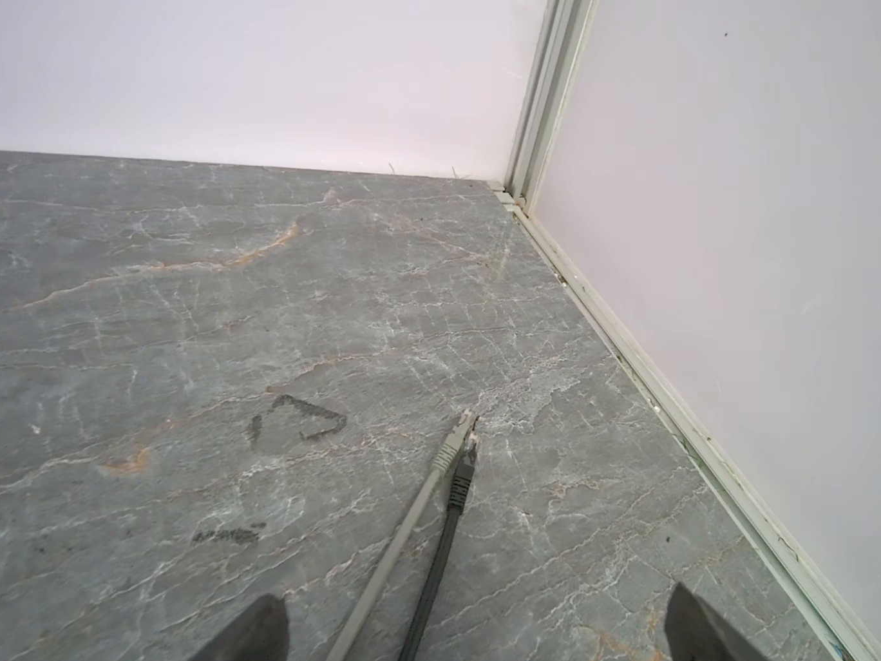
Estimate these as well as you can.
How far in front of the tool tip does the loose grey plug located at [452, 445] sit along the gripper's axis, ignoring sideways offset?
about 13 centimetres
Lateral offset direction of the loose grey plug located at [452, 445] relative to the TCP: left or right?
left
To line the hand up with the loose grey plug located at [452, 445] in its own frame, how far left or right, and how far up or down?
1 centimetre to the left and 5 centimetres down
